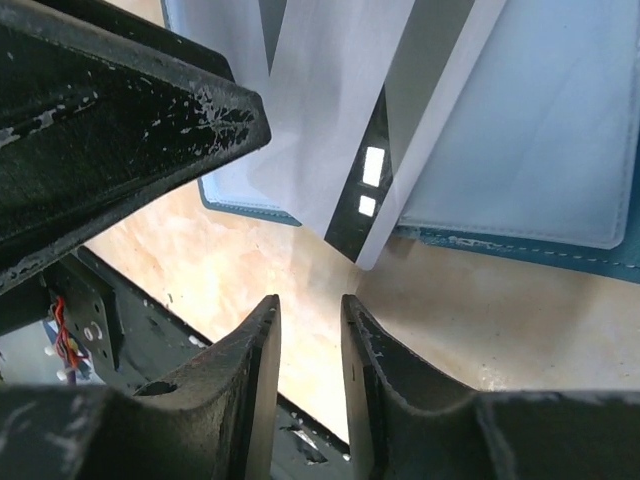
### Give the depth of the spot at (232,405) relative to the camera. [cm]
Roughly 6.4 cm.

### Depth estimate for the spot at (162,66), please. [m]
Somewhere near 0.089 m.

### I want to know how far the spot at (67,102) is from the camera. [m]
Roughly 0.085 m.

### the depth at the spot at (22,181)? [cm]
Depth: 8.9 cm.

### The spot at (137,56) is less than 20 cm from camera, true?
Yes.

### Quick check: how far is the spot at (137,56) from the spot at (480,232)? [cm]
Around 8.7 cm.

